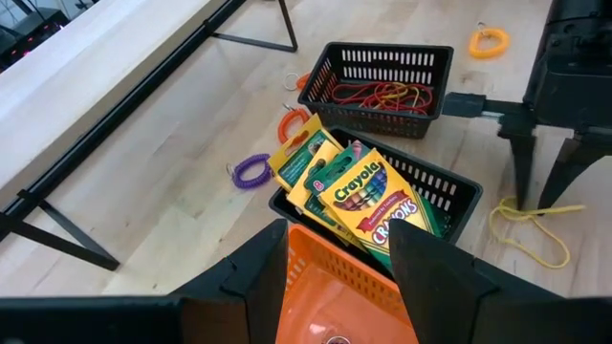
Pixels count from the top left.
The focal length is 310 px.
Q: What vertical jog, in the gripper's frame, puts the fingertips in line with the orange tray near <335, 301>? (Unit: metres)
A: Go 0.146 m down.
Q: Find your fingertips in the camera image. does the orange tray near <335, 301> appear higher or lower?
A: In the camera image, the orange tray near <335, 301> appears lower than the fingertips.
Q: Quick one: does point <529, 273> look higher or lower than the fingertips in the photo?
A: Point <529, 273> is lower in the photo.
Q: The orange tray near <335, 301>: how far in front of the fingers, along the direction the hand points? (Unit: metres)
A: The orange tray near <335, 301>: 0.125 m.
